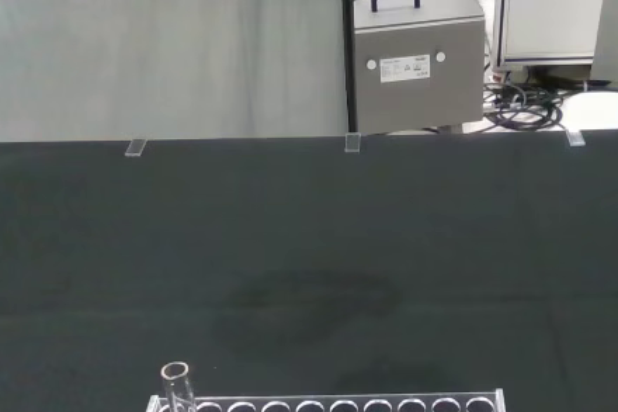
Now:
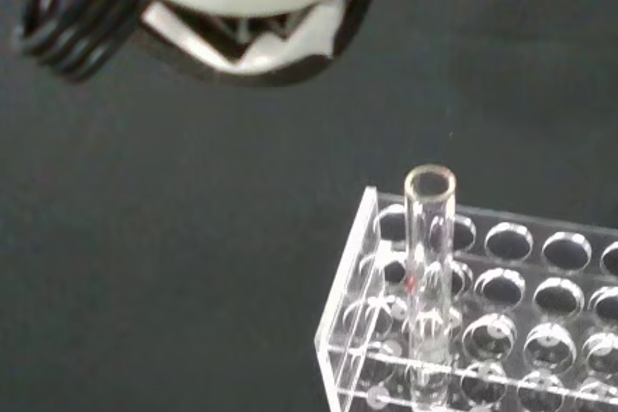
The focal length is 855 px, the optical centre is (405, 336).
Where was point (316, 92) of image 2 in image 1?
[120, 356]
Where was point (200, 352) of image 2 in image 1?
out of view
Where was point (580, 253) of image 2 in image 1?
[286, 411]
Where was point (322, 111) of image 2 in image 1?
[125, 367]
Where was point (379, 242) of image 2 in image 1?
out of view
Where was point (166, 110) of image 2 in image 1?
[12, 383]
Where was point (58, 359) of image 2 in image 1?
out of view
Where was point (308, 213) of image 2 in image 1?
out of view
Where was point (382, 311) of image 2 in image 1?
out of view
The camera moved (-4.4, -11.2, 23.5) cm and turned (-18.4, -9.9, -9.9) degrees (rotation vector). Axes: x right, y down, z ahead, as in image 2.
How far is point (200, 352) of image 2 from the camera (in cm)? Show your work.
Match in image 1: out of view, so can't triangulate
Depth by eye ≈ 41.3 cm
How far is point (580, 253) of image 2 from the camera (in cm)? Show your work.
Match in image 1: (286, 411)
Lens distortion: small
Without the rotation = (286, 411) rotated by (18.4, 9.9, 9.9) degrees = (447, 125)
Disparity in x = 447 − 580 = -133 px
Pixels from centre = 447 − 405 = 42 px
Depth = (focal length × move right − pixels from centre × move ahead) / disparity = (855 × (-4.4) − 42 × 23.5) / (-133) = (-3762 − 987) / (-133) = -4749 / (-133) = 35.7 cm
